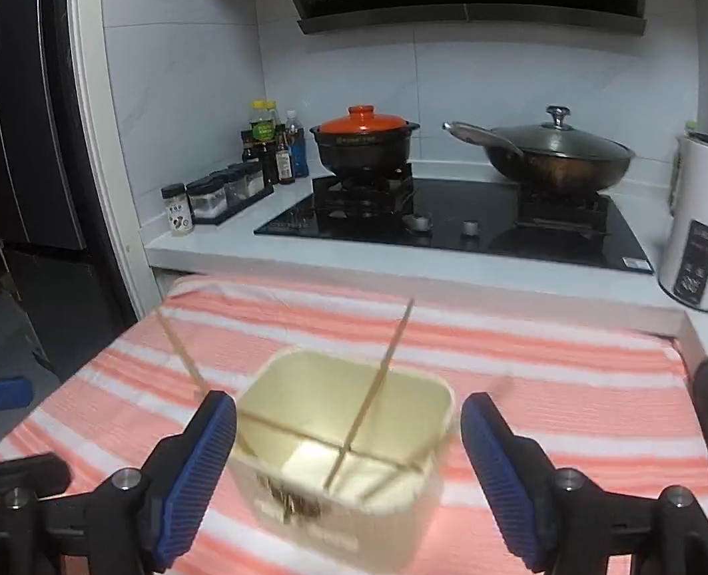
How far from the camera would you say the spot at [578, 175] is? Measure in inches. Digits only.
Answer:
23.8
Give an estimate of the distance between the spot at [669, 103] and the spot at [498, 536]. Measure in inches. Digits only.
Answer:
41.7
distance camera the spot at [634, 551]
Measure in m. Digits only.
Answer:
0.063
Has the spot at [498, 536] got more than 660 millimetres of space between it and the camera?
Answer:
Nope.
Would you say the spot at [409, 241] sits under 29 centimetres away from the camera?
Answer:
Nope.
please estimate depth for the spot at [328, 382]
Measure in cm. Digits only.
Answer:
36.2
